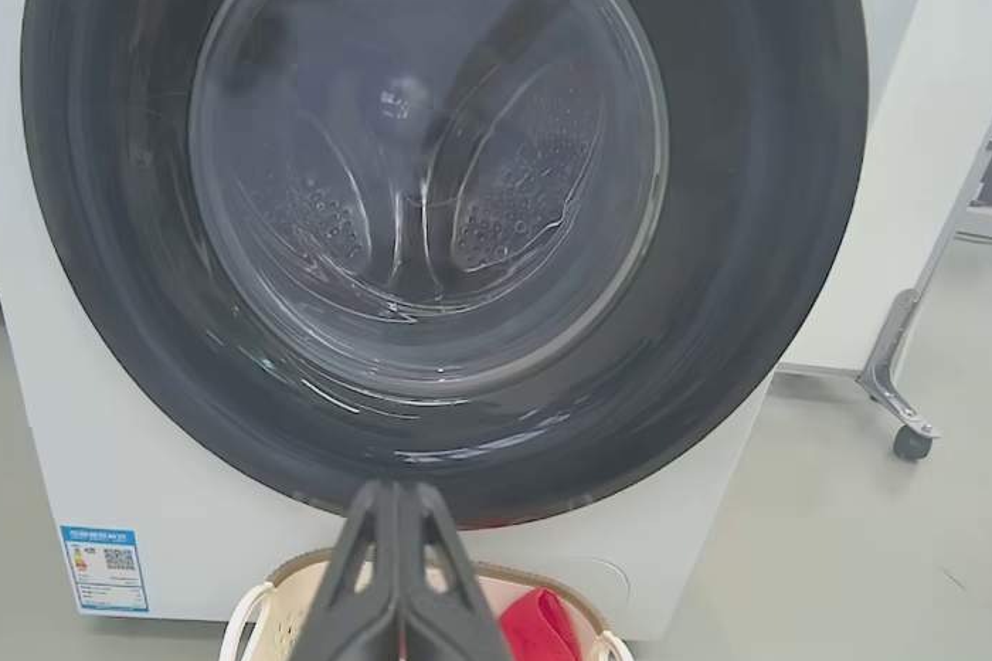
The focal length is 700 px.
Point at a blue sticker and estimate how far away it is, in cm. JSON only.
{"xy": [95, 546], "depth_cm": 59.1}
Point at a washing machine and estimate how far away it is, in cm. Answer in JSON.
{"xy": [417, 139], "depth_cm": 47.0}
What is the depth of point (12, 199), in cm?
45.4
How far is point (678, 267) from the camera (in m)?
0.435
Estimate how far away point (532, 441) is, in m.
0.486
